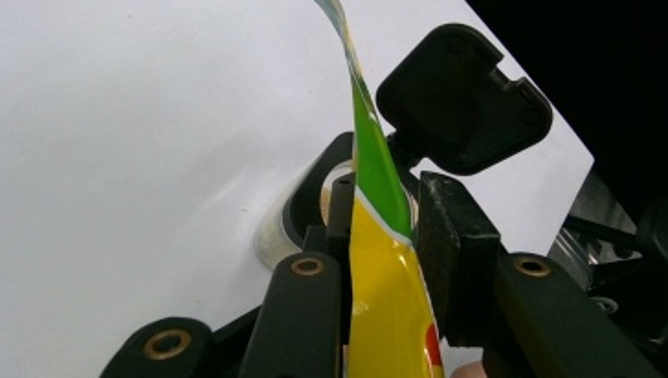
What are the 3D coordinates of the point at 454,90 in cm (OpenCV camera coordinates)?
(5.8, -4.7, 19.0)

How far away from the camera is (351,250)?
0.085 meters

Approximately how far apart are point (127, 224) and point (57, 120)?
7.3 centimetres

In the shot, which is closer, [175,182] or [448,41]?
[448,41]

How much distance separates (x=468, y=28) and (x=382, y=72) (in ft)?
0.634

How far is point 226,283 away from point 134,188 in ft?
0.263

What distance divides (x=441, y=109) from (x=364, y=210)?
12.7 cm

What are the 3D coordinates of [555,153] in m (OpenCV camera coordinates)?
(0.244, -0.039, 0.426)

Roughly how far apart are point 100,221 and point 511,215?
13.12 inches

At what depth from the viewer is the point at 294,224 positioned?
7.80 inches

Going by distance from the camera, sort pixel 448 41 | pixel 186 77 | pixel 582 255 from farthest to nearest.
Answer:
pixel 582 255 → pixel 186 77 → pixel 448 41

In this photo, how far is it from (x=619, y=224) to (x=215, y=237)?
1.652 metres

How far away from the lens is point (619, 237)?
122.1 centimetres

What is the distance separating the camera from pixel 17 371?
200 millimetres

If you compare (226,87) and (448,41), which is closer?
(448,41)

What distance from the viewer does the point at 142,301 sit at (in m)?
0.230

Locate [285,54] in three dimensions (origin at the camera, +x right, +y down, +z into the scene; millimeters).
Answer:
(-38, -107, 322)

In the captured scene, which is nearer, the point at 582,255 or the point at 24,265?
the point at 24,265

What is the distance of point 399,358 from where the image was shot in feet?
0.230

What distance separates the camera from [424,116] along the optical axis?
0.210m

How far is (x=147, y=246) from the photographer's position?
0.240m

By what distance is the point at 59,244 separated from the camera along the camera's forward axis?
22.3 centimetres

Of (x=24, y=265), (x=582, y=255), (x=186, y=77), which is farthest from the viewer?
(x=582, y=255)
